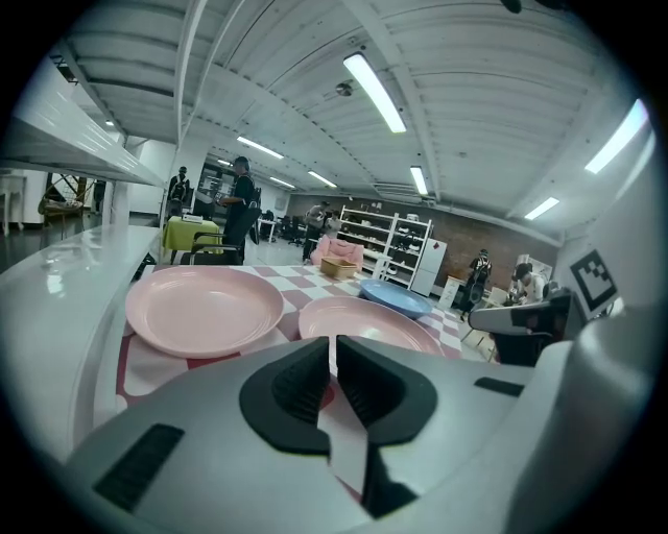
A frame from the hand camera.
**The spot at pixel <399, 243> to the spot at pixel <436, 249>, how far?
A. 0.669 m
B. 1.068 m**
B.

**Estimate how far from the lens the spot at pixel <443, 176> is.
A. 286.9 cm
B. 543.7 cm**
A.

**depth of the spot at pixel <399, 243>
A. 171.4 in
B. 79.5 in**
A.

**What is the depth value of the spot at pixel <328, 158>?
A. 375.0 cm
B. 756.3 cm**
A.

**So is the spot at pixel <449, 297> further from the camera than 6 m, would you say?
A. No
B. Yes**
A.

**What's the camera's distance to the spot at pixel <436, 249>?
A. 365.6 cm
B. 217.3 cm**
A.

